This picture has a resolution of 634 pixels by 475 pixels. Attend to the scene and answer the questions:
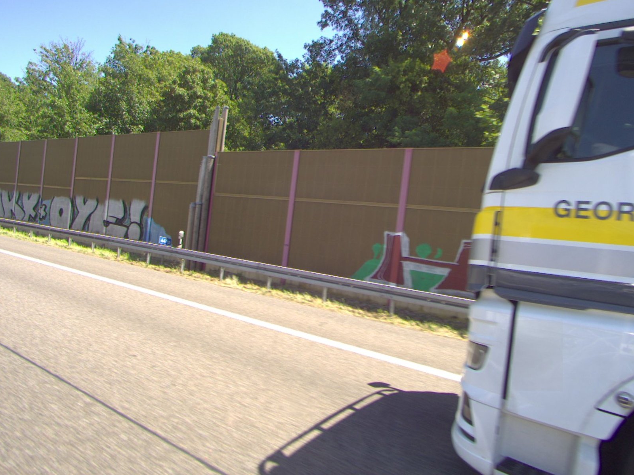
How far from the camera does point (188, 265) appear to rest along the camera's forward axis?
1548 cm

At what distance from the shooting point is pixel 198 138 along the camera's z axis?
18.6 m

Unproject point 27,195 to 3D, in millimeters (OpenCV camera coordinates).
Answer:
(-20122, -2768, 27810)

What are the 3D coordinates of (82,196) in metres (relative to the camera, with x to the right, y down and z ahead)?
(-14.06, -2.34, 23.88)

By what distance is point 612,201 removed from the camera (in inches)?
88.5

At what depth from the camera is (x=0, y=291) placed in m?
7.06

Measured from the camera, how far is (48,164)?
26426 mm

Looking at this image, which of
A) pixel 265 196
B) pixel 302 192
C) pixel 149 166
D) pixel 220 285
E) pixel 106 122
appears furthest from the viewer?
pixel 106 122

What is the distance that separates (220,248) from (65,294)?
7825 mm

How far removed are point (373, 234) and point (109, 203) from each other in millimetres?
17115

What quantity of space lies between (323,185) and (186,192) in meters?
8.83

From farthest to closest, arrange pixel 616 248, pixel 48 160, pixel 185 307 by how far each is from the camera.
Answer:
pixel 48 160
pixel 185 307
pixel 616 248

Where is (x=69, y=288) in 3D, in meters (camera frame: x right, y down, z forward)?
(-5.06, 1.00, 8.10)

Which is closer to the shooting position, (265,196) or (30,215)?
(265,196)

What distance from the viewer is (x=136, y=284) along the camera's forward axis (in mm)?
9885

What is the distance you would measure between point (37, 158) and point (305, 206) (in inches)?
935

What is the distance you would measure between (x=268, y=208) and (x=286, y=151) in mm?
2031

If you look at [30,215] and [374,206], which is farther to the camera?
[30,215]

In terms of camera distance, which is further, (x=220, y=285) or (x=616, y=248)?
(x=220, y=285)

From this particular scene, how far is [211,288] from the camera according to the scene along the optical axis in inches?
427

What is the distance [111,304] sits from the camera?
703 centimetres

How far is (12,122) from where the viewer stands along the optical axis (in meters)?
35.1

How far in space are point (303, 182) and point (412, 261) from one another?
4.58m
